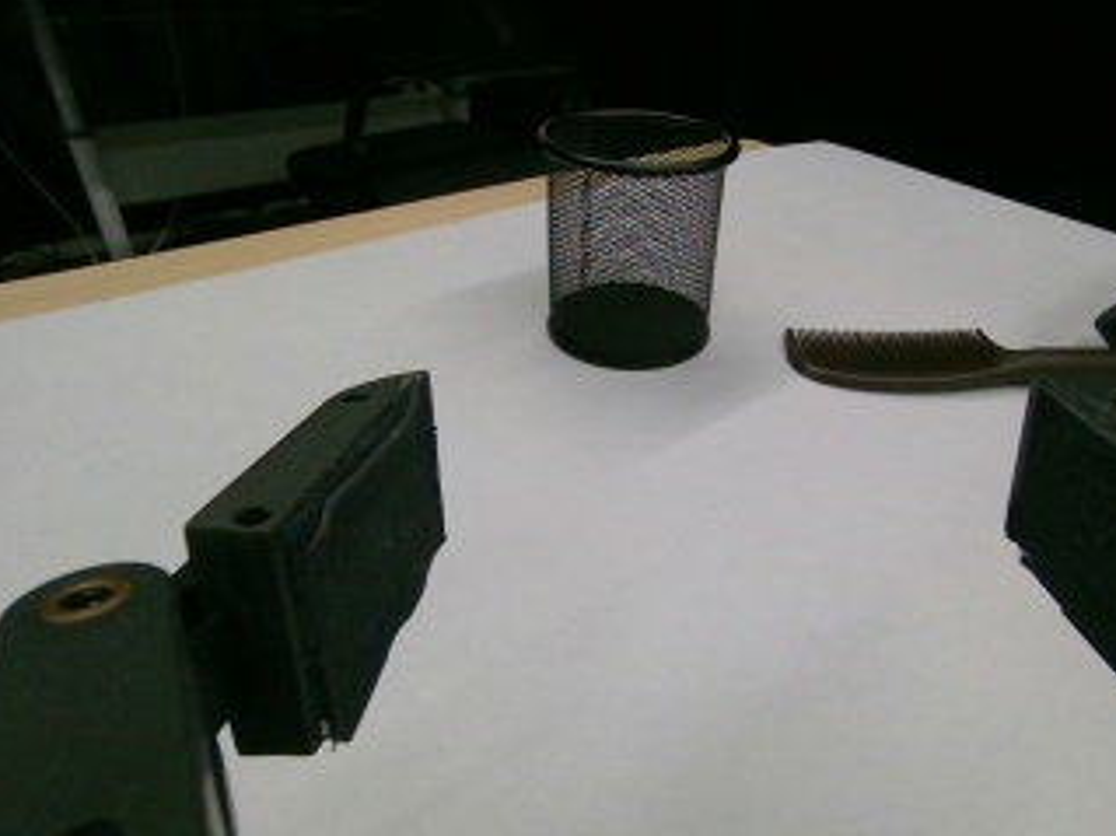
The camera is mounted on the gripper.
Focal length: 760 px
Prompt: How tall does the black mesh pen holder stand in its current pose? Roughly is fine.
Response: It's 99 millimeters tall.

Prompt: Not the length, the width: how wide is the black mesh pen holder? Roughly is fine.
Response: Roughly 74 millimeters.

